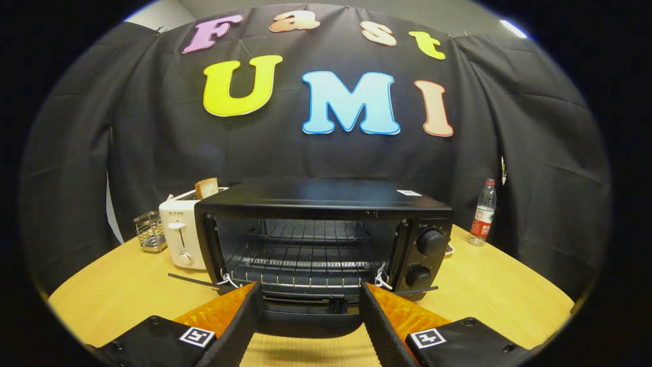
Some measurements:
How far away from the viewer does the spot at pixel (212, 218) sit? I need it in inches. 8.9 inches.
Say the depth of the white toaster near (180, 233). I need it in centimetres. 29.7 centimetres.
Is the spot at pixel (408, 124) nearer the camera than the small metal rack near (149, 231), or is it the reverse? The small metal rack near (149, 231).
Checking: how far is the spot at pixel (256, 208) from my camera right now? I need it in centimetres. 22.1 centimetres.
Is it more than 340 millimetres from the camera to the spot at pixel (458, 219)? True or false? True.
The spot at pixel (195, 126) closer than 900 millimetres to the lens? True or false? True.
